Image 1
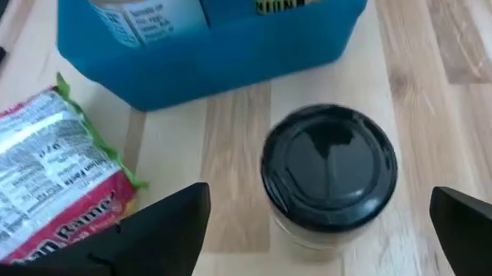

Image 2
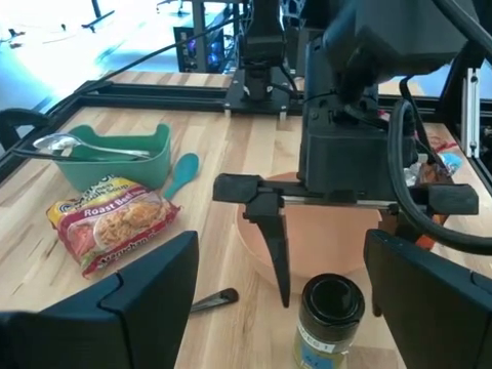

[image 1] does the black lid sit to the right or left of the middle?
right
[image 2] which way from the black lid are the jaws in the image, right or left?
left
